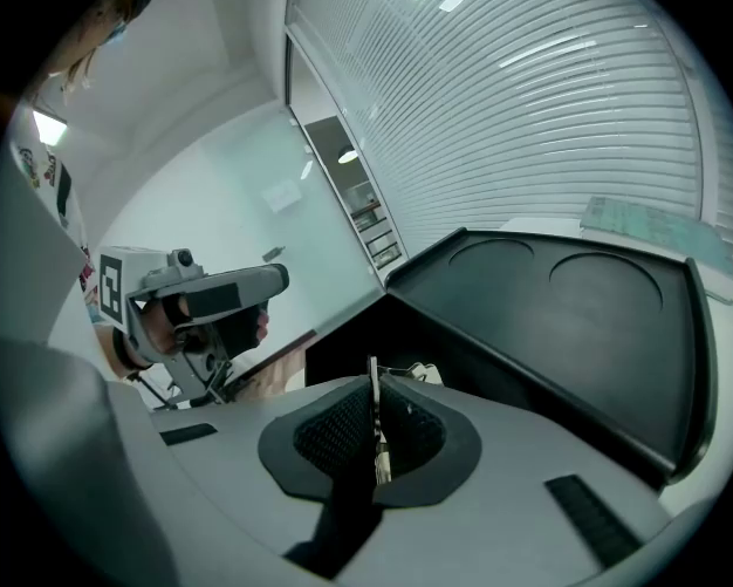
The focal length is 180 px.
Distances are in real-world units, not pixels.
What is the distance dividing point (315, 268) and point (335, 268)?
0.208 meters

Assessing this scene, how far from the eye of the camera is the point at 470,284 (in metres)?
0.141

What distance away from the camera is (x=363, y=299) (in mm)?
2033

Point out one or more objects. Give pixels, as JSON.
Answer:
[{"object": "container", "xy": [555, 333]}]

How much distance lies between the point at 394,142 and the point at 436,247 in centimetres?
64.9

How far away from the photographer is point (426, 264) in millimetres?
201

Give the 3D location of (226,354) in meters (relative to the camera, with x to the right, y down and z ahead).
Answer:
(-0.146, 0.064, 0.154)

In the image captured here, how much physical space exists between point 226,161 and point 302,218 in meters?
0.968

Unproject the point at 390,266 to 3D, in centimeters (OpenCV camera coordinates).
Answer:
(32.5, -36.4, 236.3)

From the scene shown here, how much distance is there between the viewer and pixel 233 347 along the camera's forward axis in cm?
15.4

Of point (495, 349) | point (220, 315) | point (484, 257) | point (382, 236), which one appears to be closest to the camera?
point (495, 349)

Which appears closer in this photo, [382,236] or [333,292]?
[333,292]

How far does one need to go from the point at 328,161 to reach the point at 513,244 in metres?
2.170

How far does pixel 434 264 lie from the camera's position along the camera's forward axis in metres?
0.193

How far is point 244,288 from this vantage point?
11.4 cm

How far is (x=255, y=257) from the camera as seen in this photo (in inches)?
59.21

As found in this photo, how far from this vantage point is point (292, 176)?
1.452 m

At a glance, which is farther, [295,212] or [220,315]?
[295,212]
